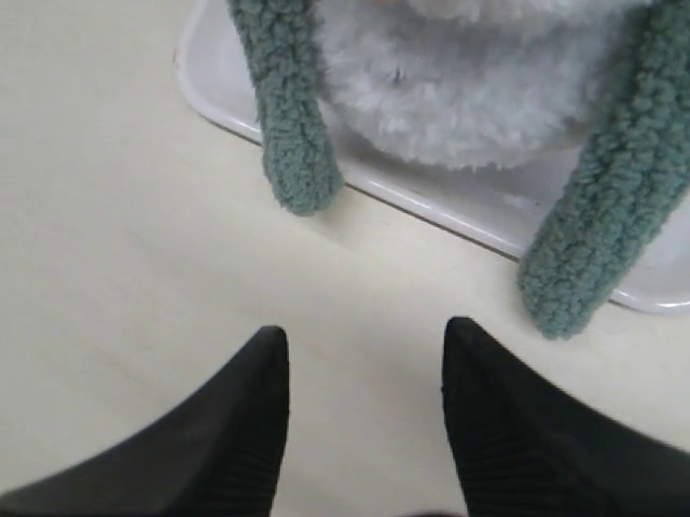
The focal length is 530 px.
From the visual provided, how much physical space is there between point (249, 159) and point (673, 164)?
0.579 feet

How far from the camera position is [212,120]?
0.263 metres

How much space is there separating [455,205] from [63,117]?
206 mm

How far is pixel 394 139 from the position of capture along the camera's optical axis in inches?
7.08

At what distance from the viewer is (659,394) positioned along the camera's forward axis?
0.703ft

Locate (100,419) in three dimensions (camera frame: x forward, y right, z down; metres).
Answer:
(0.257, -0.117, 0.087)

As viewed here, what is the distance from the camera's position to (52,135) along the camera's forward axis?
27.9 centimetres

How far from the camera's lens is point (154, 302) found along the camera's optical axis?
0.848ft

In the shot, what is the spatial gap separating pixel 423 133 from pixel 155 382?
0.175 metres

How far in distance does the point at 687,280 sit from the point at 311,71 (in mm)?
168

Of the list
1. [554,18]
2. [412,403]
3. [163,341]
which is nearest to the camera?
[554,18]

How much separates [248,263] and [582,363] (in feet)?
0.500

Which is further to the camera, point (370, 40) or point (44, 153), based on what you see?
point (44, 153)

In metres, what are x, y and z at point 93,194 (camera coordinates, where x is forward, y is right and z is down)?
(0.271, -0.127, -0.022)

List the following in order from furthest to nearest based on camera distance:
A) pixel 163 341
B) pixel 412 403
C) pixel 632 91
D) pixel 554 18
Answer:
pixel 163 341
pixel 412 403
pixel 632 91
pixel 554 18

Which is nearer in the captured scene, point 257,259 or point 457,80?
point 457,80

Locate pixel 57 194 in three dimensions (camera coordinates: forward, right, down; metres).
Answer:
(0.275, -0.147, -0.022)

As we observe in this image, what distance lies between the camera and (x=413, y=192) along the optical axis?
235mm

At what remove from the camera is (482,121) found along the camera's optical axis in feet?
0.517

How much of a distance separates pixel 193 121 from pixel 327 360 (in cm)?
13.4

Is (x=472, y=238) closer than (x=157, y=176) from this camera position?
Yes

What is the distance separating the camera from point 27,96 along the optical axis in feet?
0.934

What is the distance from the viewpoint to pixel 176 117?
26.7 centimetres
